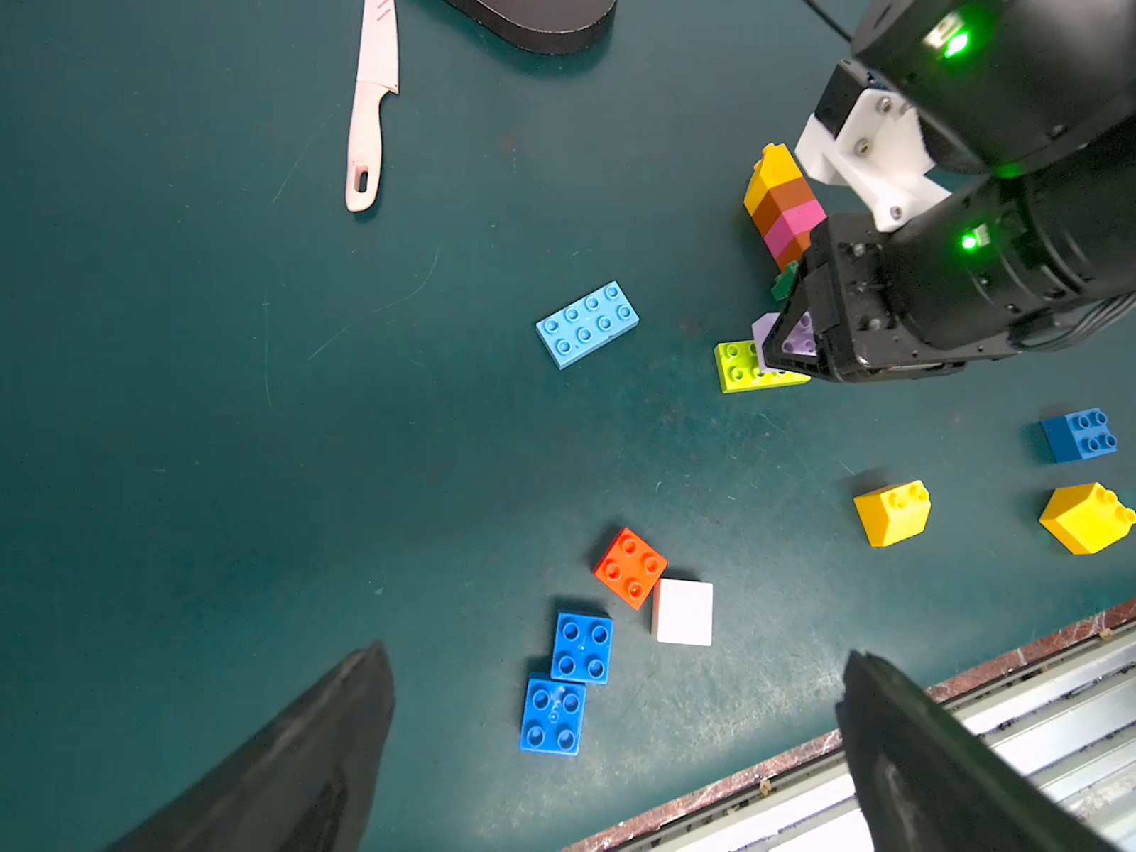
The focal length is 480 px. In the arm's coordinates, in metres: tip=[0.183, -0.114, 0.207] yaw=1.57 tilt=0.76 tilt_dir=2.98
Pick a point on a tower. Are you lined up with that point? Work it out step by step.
Tower: pixel (784, 200)
Spot straight below the gripper: (568, 603)
Gap right in the picture ≈ 0.142 m
Gap up in the picture ≈ 0.246 m
Picture right, in the arm's axes = (cos(yaw), sin(yaw)) = (cos(1.57), sin(1.57)) = (0.001, 1.000)
Picture up, in the arm's axes = (-sin(yaw), cos(yaw)) = (-1.000, 0.001)
Move = gap right × picture right + gap up × picture up = 0.142 × (0.001, 1.000) + 0.246 × (-1.000, 0.001) = (-0.246, 0.142) m
New position = tip + move = (0.183, -0.114) + (-0.246, 0.142) = (-0.063, 0.028) m
Length of the move = √((-0.246)² + 0.142²) = 0.284 m
Lined up (within 0.02 m)? 0.284 ≥ 0.02, so no
